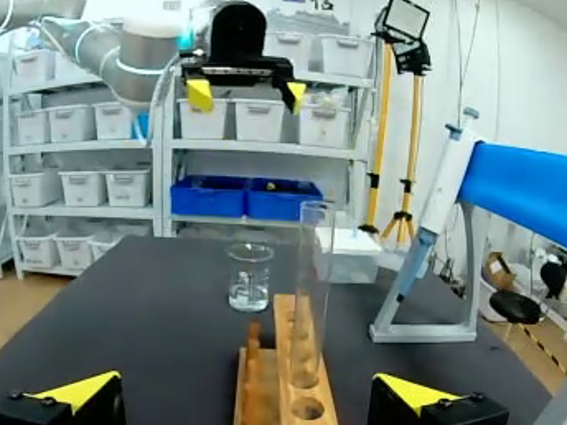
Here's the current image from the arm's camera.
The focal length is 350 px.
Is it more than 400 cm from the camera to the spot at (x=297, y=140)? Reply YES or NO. NO
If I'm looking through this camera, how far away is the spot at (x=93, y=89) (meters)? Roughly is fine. 2.18
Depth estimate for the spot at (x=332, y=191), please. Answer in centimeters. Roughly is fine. 250
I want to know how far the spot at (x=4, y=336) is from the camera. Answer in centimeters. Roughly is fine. 133
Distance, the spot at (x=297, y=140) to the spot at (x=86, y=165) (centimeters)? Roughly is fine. 158
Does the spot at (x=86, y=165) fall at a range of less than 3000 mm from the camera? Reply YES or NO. YES
